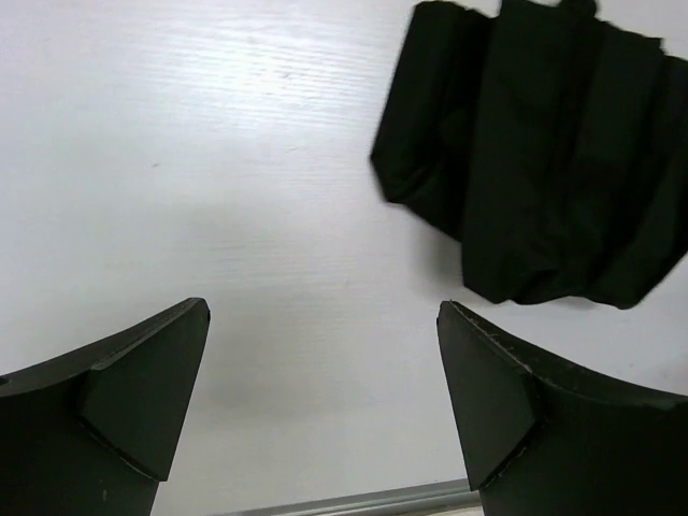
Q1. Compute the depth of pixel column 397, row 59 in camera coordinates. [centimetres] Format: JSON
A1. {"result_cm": 32.6}

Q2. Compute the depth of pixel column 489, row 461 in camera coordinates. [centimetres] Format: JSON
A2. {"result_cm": 9.9}

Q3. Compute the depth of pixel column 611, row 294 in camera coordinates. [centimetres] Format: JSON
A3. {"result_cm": 34.1}

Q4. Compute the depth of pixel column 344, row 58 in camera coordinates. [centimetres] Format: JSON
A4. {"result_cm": 31.7}

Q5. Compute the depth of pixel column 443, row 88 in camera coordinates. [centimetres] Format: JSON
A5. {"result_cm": 31.6}

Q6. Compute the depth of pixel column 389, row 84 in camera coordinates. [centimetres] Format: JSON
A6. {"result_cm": 32.9}

